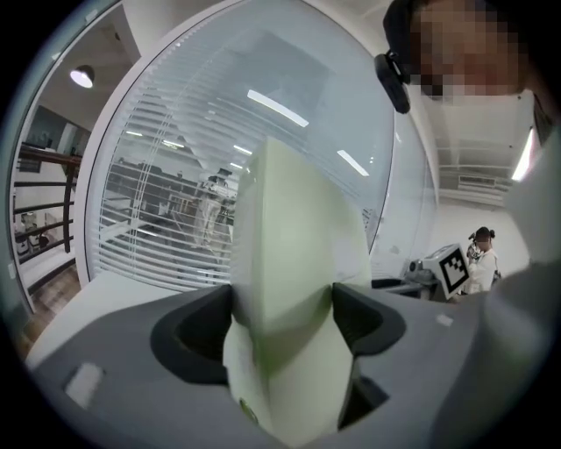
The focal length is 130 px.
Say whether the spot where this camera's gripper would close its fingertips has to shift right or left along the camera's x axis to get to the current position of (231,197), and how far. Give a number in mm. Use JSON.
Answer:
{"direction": "left", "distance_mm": 133}

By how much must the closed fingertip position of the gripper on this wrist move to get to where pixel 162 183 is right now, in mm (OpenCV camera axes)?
(-287, -145, 132)

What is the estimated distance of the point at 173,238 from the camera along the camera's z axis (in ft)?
0.89

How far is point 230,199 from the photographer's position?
0.32 m

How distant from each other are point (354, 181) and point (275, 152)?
0.51m

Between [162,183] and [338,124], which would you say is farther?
[338,124]

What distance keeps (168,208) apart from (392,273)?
1425mm

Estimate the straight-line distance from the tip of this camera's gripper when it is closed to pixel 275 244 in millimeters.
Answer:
57

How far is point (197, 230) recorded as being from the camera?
0.977 feet

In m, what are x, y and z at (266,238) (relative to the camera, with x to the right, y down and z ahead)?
(-0.008, 0.008, 0.070)

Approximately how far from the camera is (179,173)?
0.26 m

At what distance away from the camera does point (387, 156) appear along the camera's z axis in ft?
1.83

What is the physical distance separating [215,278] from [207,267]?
0.127ft

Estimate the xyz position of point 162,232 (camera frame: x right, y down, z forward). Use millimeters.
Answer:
(-292, 25, 260)

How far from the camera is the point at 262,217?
7.2 centimetres

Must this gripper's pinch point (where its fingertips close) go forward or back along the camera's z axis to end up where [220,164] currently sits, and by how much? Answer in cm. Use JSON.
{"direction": "forward", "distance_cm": 18.1}

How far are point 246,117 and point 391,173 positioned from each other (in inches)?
30.35

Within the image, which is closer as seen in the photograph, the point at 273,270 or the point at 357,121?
the point at 273,270

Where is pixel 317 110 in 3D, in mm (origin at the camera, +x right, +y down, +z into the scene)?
(124, -381, 360)

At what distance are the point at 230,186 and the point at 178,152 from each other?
0.504 ft

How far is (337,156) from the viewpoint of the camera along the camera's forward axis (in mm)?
426

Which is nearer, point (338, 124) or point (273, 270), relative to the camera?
point (273, 270)

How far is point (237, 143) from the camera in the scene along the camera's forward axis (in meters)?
0.29

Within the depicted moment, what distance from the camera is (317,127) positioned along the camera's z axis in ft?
1.23

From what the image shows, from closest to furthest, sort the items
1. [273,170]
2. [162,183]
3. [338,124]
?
[273,170] < [162,183] < [338,124]

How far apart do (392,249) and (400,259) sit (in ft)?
1.09

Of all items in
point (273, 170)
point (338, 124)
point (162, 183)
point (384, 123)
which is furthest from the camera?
point (384, 123)
